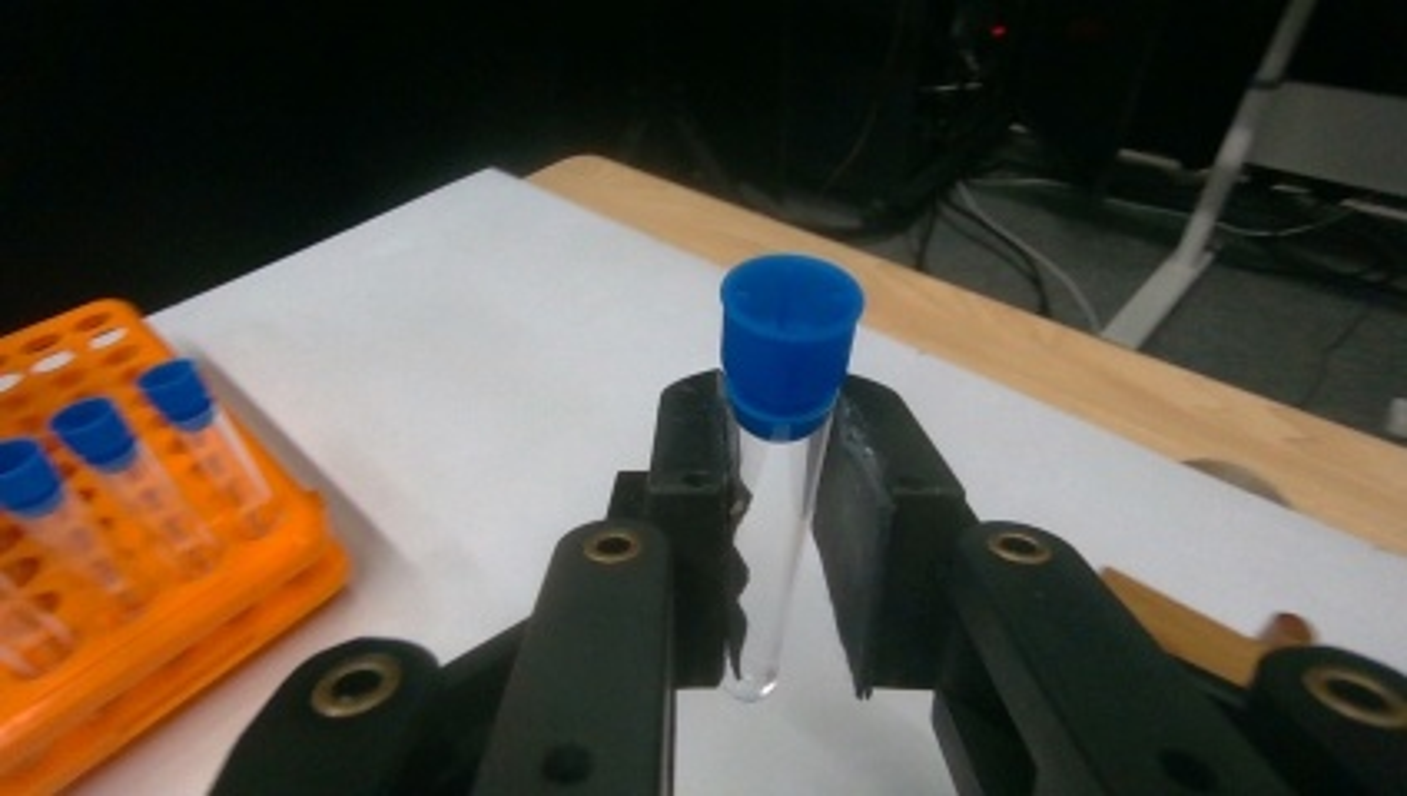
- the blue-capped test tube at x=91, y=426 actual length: 7.0 cm
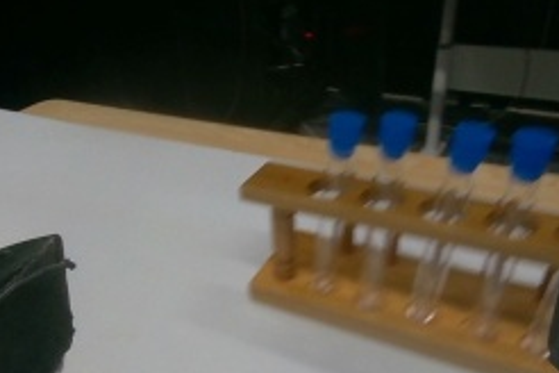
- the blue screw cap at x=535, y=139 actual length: 2.4 cm
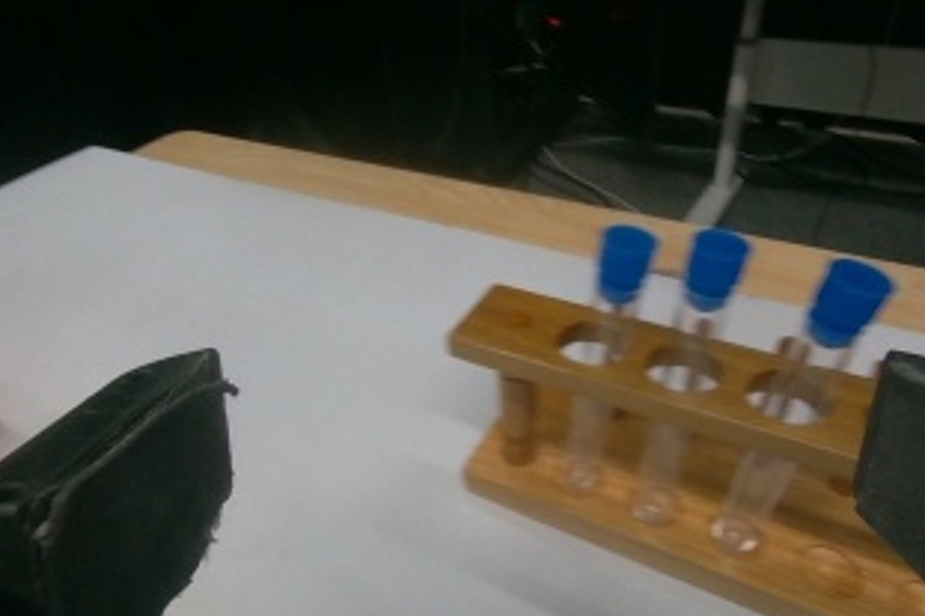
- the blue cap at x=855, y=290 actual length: 2.2 cm
